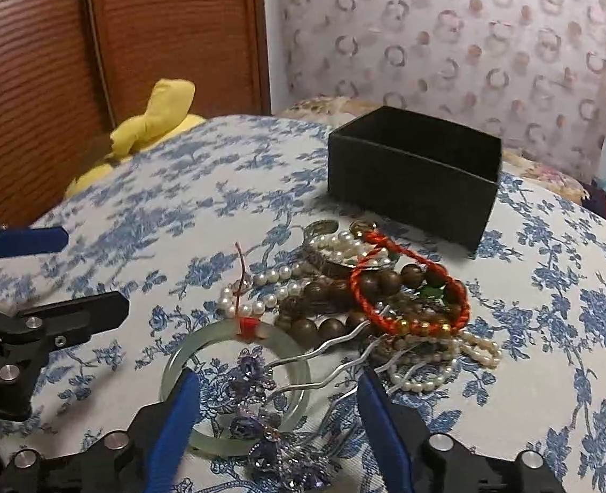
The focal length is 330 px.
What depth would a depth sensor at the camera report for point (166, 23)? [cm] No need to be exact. roughly 79cm
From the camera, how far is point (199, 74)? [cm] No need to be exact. roughly 101cm
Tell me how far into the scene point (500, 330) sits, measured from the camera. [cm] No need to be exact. roughly 17cm
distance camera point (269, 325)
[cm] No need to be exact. roughly 17cm
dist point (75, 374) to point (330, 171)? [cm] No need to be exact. roughly 23cm
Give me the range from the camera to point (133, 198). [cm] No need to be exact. roughly 29cm
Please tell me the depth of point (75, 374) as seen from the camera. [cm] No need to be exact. roughly 14cm
